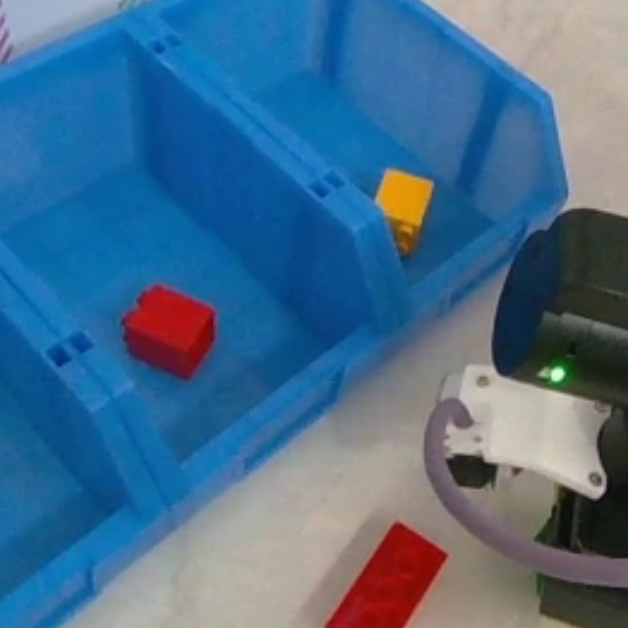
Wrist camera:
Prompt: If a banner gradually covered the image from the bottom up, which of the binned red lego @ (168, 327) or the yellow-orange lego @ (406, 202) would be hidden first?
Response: the binned red lego

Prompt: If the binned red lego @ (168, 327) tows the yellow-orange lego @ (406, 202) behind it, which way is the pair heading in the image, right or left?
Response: left

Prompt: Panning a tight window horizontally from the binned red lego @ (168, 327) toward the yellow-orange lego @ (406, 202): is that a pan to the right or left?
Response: right

